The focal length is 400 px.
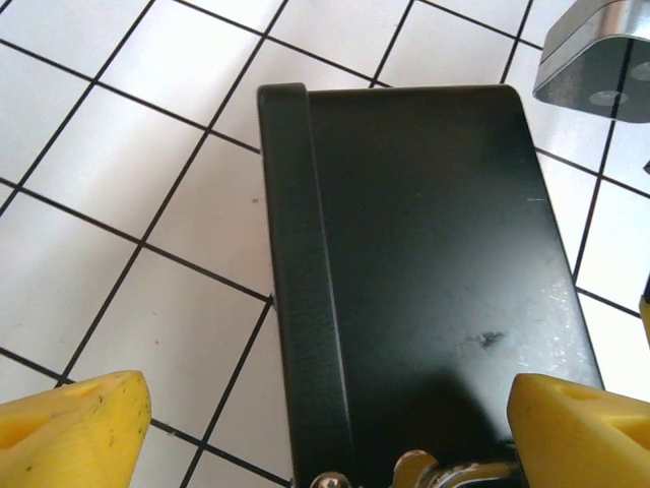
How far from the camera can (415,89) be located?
129 millimetres

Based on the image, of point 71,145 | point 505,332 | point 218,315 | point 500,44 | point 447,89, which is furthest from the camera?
point 500,44

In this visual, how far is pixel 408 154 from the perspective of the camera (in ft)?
0.393

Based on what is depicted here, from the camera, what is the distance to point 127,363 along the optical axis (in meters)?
0.262

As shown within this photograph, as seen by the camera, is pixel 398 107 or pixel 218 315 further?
pixel 218 315

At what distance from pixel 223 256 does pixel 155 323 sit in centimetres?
6.4

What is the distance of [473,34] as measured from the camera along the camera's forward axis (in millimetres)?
353

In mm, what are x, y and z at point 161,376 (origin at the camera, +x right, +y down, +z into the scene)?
(-105, 85, 261)

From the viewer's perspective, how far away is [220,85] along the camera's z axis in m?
0.321

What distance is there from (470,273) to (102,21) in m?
0.367

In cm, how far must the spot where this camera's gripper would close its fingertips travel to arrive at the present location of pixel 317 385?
0.5

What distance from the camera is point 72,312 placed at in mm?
268

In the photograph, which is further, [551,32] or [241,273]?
[241,273]

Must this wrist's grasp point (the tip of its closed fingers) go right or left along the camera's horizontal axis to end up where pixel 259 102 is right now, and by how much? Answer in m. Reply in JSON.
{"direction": "left", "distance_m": 0.020}

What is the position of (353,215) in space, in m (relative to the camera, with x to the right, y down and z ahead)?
(0.009, -0.009, 0.112)

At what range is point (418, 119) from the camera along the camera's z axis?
124 mm

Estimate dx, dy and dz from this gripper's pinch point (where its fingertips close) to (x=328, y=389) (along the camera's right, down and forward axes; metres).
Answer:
(0.000, 0.001, 0.005)

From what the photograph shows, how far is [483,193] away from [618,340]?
0.253 meters

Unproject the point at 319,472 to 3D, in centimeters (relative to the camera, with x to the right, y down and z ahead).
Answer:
(-0.1, 5.3, 9.3)

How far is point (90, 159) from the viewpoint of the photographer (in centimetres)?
29.7

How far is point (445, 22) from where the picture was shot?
1.162ft

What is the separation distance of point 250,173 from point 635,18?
0.244 m

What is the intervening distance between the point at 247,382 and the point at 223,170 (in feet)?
0.505

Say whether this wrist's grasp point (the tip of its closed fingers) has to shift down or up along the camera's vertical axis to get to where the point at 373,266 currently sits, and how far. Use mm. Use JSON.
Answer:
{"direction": "up", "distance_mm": 29}

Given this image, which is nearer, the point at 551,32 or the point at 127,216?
the point at 551,32

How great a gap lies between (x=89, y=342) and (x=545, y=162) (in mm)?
365

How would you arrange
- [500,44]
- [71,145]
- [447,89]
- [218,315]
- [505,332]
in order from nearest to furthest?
[505,332], [447,89], [218,315], [71,145], [500,44]
